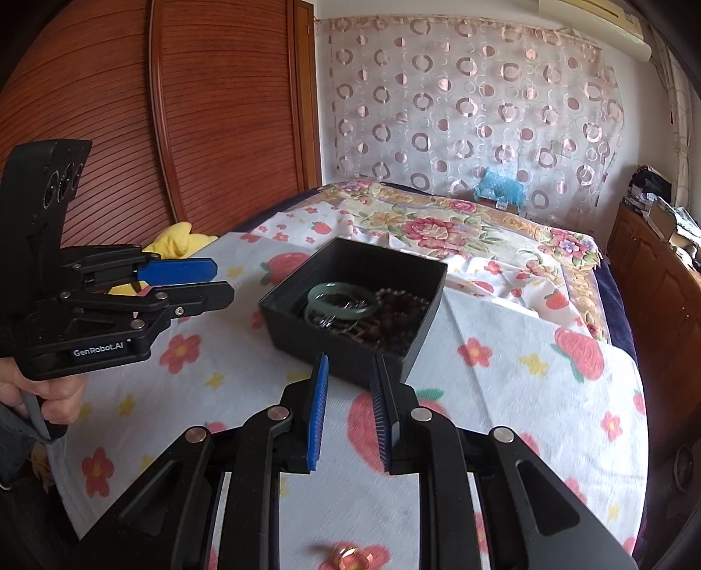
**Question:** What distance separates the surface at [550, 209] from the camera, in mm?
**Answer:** 1461 mm

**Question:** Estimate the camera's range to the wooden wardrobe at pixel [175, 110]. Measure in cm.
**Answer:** 59.2 cm

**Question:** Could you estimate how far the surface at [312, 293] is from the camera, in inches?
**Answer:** 10.7 in

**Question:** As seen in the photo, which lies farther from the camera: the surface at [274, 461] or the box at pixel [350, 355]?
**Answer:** The box at pixel [350, 355]

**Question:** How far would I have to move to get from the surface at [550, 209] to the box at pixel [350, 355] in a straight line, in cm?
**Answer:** 202.2 cm

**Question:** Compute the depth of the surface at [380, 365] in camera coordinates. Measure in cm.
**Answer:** 11.0 cm

